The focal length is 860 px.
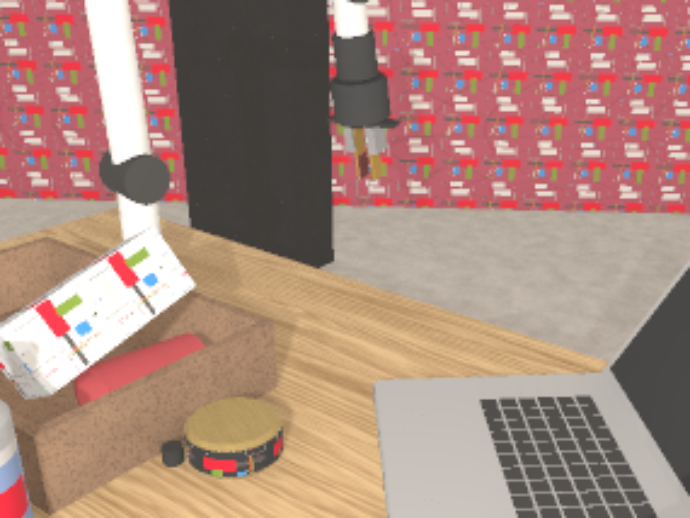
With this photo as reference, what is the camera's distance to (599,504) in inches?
26.52

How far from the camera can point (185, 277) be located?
845 millimetres

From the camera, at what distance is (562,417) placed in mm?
796

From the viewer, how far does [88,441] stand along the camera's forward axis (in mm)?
713

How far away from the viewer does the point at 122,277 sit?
809mm

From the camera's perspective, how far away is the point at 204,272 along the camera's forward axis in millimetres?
1170

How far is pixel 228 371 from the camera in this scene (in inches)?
32.40
